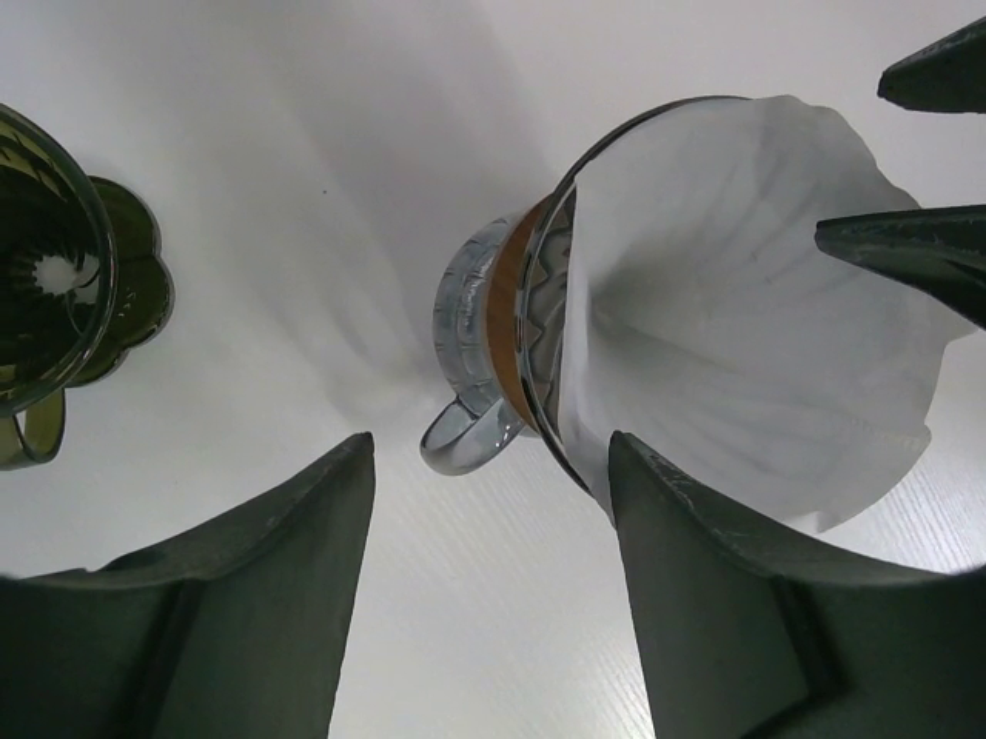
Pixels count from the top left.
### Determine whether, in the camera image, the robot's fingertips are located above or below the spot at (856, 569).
above

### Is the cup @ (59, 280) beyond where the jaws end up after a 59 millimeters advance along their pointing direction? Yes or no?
yes

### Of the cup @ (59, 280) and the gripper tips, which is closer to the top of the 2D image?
the cup @ (59, 280)

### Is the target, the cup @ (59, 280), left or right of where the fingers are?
left

